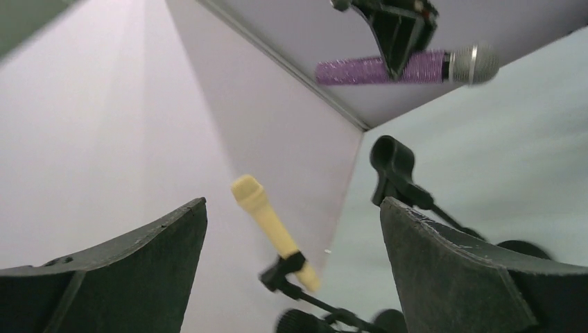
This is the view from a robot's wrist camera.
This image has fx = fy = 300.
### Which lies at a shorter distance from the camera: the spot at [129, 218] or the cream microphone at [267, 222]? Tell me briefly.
Going with the cream microphone at [267, 222].

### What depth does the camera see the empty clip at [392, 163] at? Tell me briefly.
Maybe 0.357 m.

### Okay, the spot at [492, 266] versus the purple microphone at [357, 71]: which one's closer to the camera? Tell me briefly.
I'd say the spot at [492, 266].

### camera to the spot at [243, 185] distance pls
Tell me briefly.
That's 0.468 m.

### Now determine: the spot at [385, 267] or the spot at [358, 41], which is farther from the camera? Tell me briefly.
The spot at [358, 41], I'd say.

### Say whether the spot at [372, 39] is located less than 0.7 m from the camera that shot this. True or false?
false

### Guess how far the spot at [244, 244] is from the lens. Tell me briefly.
Close to 0.831 m.

